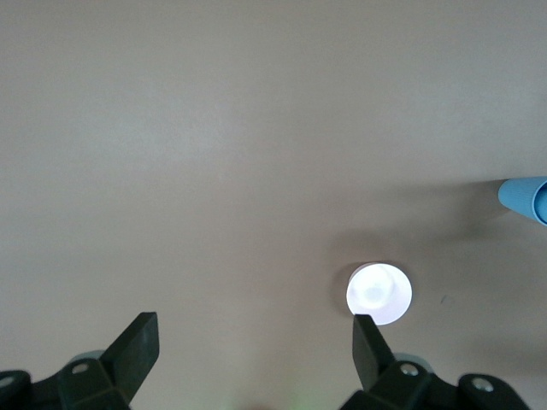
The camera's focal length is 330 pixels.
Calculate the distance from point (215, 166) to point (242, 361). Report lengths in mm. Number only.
400
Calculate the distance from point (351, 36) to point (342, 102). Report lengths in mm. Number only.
114
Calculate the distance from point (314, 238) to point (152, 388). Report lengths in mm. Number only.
467
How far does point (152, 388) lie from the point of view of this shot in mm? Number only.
692
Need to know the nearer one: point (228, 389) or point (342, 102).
point (342, 102)
